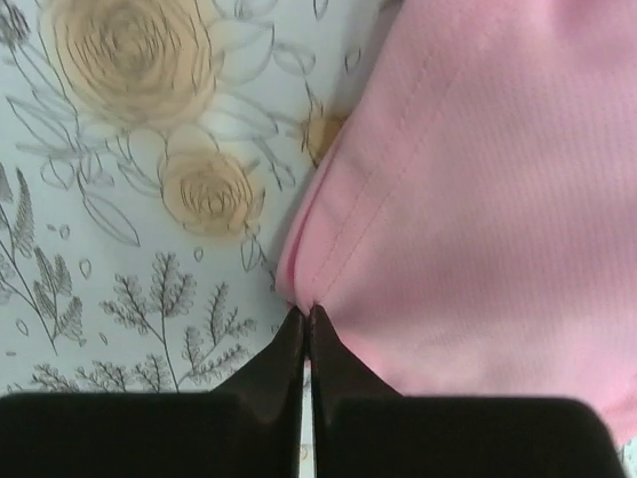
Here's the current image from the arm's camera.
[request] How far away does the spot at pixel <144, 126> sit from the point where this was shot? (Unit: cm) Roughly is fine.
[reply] 12
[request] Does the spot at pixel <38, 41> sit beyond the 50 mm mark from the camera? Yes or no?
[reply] yes
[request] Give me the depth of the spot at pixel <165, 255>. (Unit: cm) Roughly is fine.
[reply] 14
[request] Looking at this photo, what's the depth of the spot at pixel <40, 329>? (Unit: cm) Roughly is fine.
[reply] 15
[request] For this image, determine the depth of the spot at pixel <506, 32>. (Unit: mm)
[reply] 108
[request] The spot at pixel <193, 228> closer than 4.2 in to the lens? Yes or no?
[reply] no
